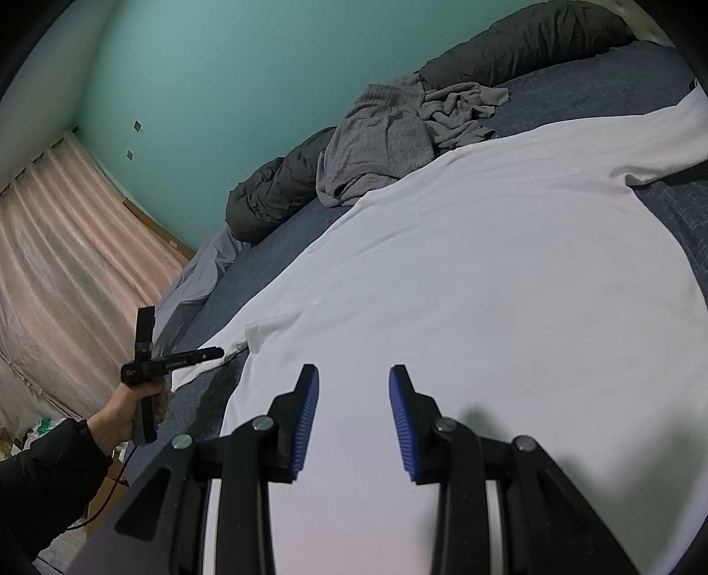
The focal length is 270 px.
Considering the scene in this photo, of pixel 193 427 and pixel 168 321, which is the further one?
pixel 168 321

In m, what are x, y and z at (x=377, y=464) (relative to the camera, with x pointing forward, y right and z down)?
(0.155, 0.014, 0.105)

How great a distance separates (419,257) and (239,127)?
4.282 feet

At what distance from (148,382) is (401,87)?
87.4 cm

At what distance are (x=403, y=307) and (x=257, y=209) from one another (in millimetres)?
891

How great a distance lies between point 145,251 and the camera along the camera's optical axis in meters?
1.449

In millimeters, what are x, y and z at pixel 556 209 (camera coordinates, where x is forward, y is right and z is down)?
(178, 174, -80)

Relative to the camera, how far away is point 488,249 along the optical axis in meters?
0.212

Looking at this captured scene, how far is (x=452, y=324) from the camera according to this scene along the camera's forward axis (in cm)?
19.1

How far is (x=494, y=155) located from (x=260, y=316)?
44.7 centimetres

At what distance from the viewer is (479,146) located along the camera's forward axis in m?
0.343

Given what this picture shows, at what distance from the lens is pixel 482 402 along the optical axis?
139mm

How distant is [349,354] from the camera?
24.8 centimetres

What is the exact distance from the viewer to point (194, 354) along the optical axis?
0.348 meters

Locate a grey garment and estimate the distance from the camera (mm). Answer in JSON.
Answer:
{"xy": [390, 133], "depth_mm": 479}

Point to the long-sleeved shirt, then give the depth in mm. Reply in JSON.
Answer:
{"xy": [465, 283], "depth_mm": 207}

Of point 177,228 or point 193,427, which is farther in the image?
point 177,228

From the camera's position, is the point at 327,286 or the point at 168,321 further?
the point at 168,321

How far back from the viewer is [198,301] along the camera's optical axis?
3.348 ft
